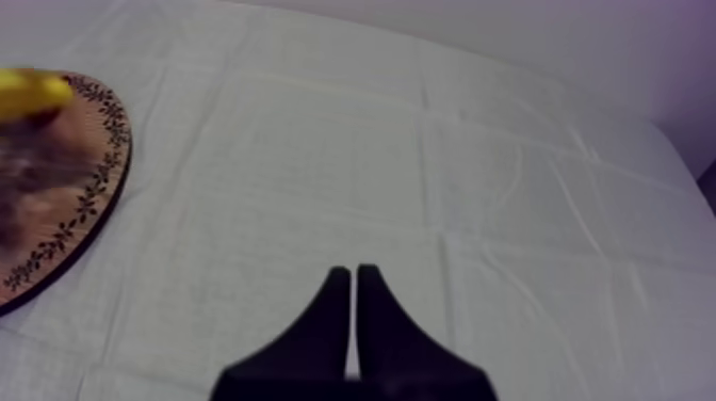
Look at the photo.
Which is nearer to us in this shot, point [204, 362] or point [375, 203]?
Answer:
Point [204, 362].
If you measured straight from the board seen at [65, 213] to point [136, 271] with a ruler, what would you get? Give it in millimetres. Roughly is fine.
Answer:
90 mm.
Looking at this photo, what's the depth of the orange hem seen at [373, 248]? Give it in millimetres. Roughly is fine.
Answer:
I don't see any orange hem in this image.
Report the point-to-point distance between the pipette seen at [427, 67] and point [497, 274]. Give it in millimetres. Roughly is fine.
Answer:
I can't answer that: there isn't a pipette in the photo.
